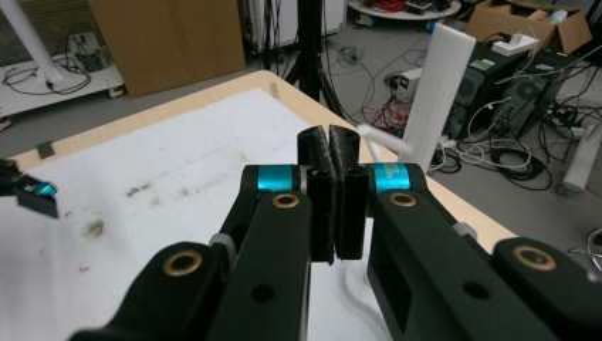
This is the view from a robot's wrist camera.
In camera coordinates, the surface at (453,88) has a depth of 15.8 centimetres.
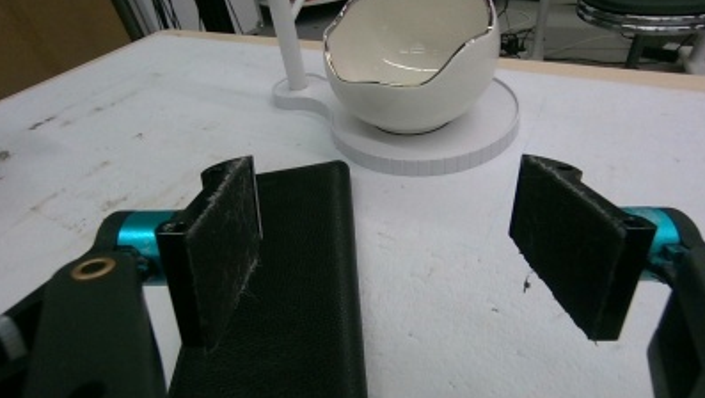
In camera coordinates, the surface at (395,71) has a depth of 34.9 centimetres.
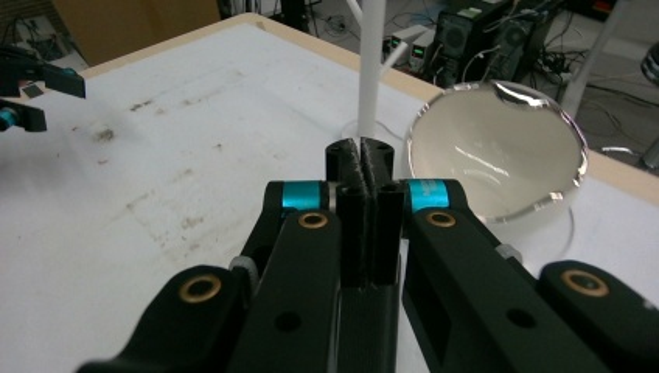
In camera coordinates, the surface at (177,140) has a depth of 42.3 centimetres.
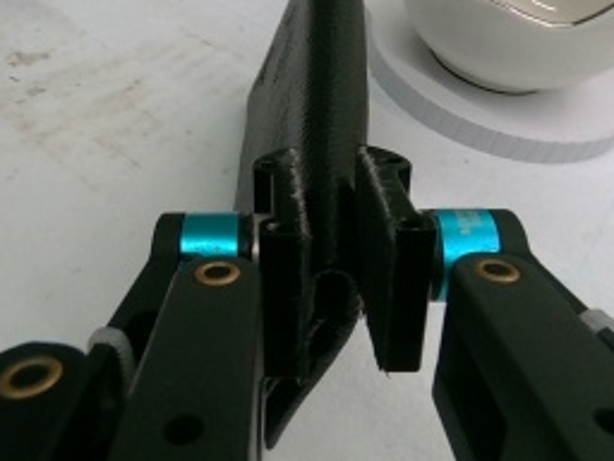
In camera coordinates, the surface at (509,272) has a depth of 7.8 centimetres.
